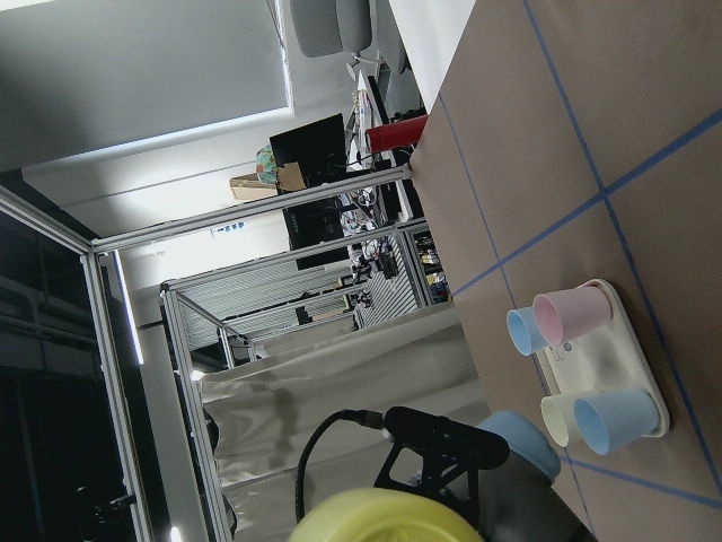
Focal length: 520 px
Input: Point (352,379) — depth? Reply in plain English.
Output: 77.1 inches, roughly.
Input: How far is point (176,302) from where the picture was taken? Reply in plain English.
Output: Maybe 79.1 inches.
Input: Could you estimate how far point (469,338) is from the camera? Reply in plain English.
Output: Roughly 55.1 inches from the viewpoint.
Input: what is distance between point (176,302) and point (352,379)
Reply in plain English.
Output: Roughly 29.1 inches.
Input: farther from camera: point (681,402) than point (687,185)? Answer yes or no.
Output: Yes.
Input: Can you estimate how far point (652,164) is from point (681,402)? Reply in plain English.
Output: Looks like 11.5 inches.
Input: For this image, determine the depth of point (659,329). Reply in plain English.
Output: 25.1 inches.
Input: Roughly how far is point (469,338) from point (659,329) in the actual scene? Reply in plain English.
Output: Around 30.4 inches, point to point.
